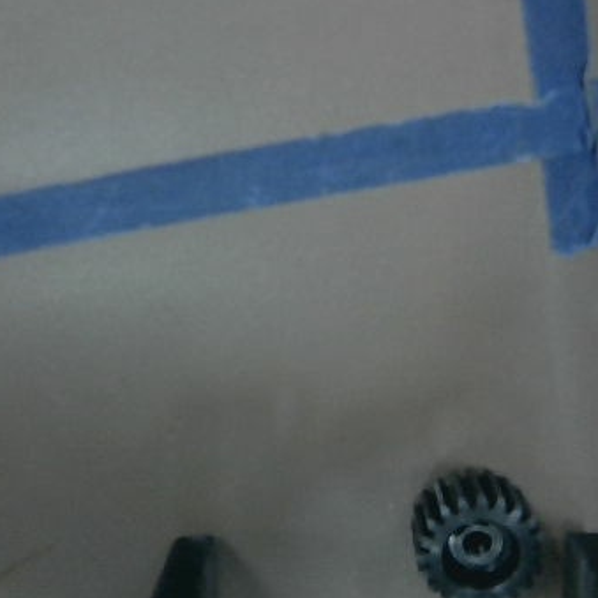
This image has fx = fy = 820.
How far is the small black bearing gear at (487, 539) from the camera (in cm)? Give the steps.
True size ≈ 2.2 cm
Opposite edges: (413, 539), (540, 539)
Size in pixels = 540 - 413 = 127 px
Depth = focal length × true size / size in pixels = 820 × 2.2 / 127 = 14.2 cm
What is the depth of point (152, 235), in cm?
13.7
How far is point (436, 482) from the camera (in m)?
0.146
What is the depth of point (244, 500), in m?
0.148
